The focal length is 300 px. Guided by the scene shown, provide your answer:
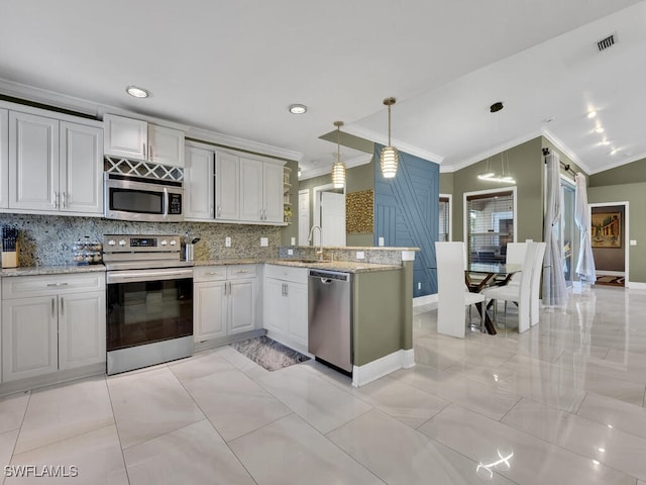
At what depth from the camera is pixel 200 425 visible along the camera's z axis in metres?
1.93

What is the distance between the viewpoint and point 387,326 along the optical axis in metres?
2.73

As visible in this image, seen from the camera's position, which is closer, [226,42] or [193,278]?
[226,42]

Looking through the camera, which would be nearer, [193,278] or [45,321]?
[45,321]

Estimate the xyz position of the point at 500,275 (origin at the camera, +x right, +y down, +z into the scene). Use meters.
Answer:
(2.34, 0.43, 3.97)

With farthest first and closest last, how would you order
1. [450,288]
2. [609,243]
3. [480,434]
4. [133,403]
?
[609,243]
[450,288]
[133,403]
[480,434]

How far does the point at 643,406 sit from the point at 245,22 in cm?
376

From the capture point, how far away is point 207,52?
7.01 feet

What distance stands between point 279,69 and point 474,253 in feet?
20.0

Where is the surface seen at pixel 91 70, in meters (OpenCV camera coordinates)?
(-1.79, -1.33, 2.33)

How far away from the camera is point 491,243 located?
658cm

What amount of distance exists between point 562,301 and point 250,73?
616cm

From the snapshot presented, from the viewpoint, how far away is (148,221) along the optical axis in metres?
3.18

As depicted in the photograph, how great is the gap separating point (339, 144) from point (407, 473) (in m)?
3.78

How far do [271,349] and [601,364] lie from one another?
128 inches

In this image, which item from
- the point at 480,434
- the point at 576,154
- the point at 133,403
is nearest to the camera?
the point at 480,434

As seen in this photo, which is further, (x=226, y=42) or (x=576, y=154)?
(x=576, y=154)

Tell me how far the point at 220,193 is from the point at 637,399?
13.8ft

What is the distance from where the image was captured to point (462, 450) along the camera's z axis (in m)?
1.70

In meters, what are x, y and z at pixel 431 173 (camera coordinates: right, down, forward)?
(2.17, -1.38, 6.01)

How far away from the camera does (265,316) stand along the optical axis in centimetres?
362

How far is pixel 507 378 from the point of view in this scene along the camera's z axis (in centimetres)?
258

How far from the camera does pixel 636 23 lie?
296cm
